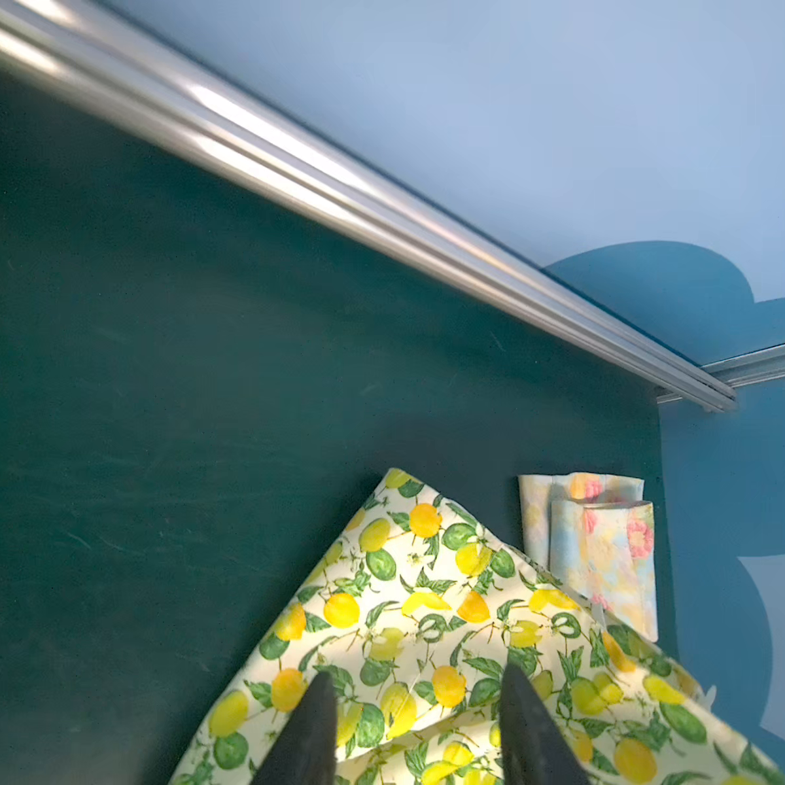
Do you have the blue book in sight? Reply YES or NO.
NO

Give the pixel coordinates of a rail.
274,171

